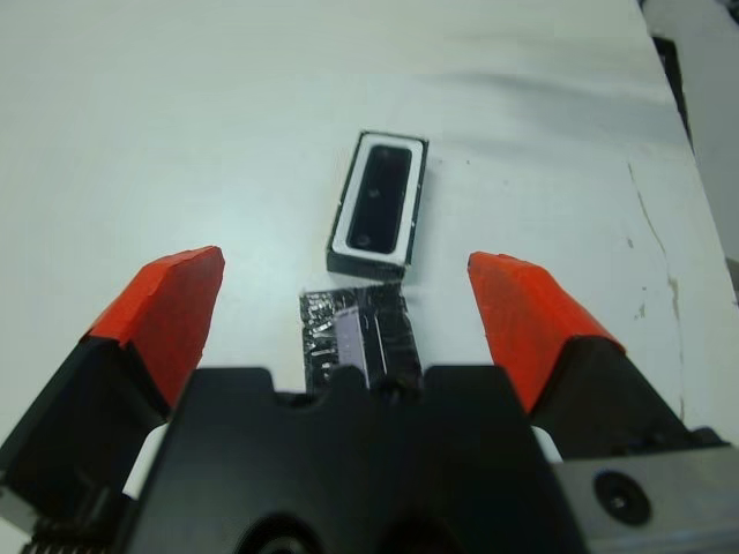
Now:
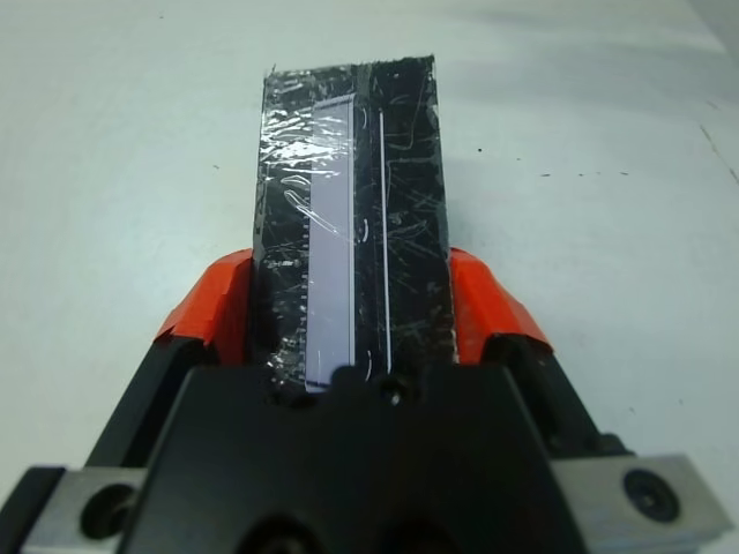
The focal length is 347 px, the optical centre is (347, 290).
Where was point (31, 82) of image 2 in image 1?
[193, 79]
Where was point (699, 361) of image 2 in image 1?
[567, 285]
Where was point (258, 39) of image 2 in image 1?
[340, 67]
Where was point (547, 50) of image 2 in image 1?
[538, 93]
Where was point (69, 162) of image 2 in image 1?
[223, 135]
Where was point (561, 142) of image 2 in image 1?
[525, 157]
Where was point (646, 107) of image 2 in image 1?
[594, 139]
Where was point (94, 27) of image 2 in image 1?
[231, 44]
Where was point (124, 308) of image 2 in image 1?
[255, 218]
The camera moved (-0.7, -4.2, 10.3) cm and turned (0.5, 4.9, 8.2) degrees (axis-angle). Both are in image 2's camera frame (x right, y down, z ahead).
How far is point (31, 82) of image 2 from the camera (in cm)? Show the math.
Match in image 1: (193, 79)
Lens distortion: too large to triangulate
Estimated depth ≈ 19.0 cm
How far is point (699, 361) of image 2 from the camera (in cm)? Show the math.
Match in image 1: (567, 285)
Lens distortion: too large to triangulate
Estimated depth ≈ 11.4 cm
